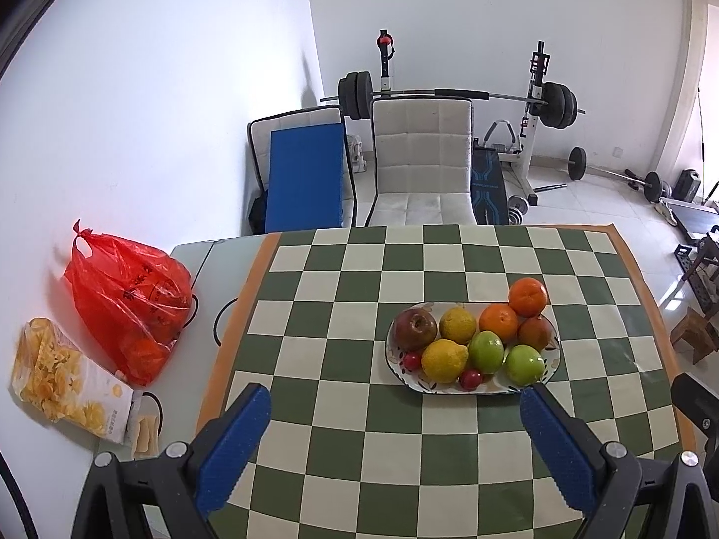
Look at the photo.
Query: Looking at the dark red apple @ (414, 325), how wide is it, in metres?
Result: 0.062 metres.
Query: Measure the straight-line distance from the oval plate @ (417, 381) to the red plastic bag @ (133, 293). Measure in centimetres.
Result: 50.5 centimetres.
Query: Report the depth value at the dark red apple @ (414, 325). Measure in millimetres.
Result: 420 millimetres.
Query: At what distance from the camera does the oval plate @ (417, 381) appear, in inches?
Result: 16.6 inches.
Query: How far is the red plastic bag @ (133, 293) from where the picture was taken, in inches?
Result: 15.2 inches.
